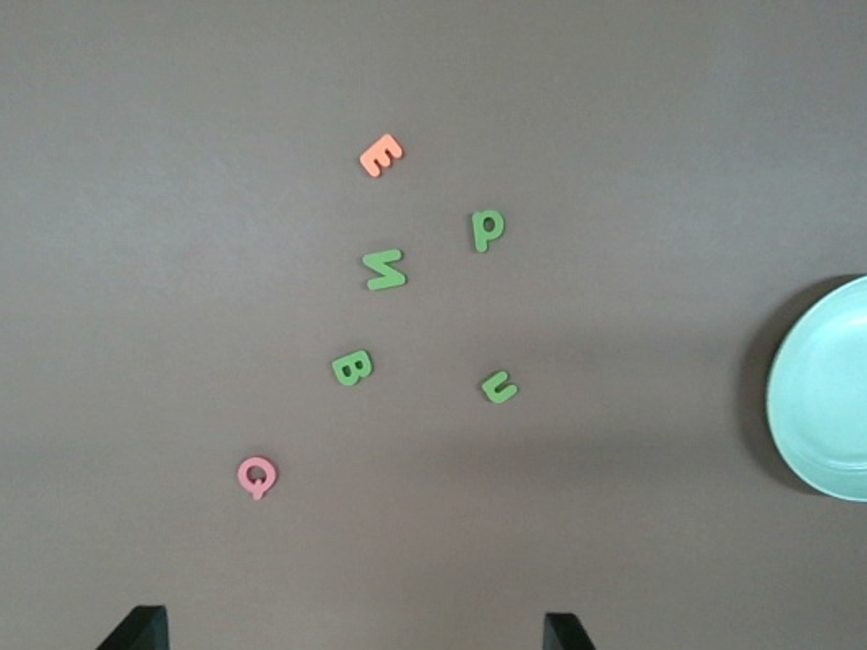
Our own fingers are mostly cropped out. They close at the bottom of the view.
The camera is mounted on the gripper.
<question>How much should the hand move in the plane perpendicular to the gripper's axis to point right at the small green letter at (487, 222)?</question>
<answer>In the wrist camera view, aligning the jaws with the small green letter at (487, 222) takes a move of 0.086 metres right and 0.179 metres up.</answer>
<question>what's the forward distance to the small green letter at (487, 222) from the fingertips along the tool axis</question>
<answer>The axial distance from the jaws to the small green letter at (487, 222) is 0.386 metres.</answer>
